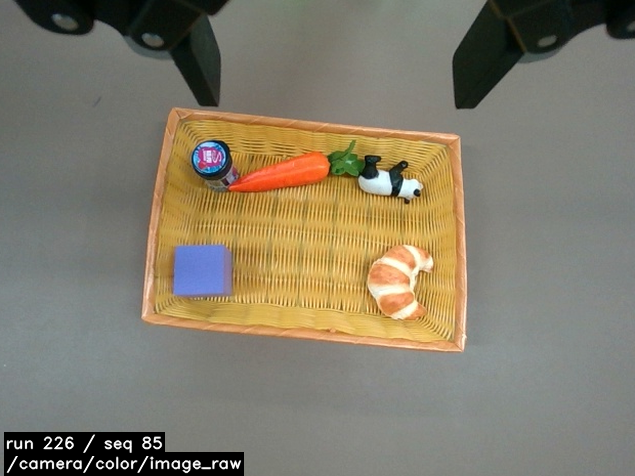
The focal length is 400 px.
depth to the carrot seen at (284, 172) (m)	0.548
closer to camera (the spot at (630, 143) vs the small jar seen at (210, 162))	small jar seen at (210, 162)
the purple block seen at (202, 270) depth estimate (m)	0.482
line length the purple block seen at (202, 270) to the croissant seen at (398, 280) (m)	0.244
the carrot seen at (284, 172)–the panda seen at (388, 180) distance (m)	0.144
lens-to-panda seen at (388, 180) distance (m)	0.546
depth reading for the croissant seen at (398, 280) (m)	0.502
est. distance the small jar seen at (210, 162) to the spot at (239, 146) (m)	0.091
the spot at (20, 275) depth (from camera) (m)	0.541
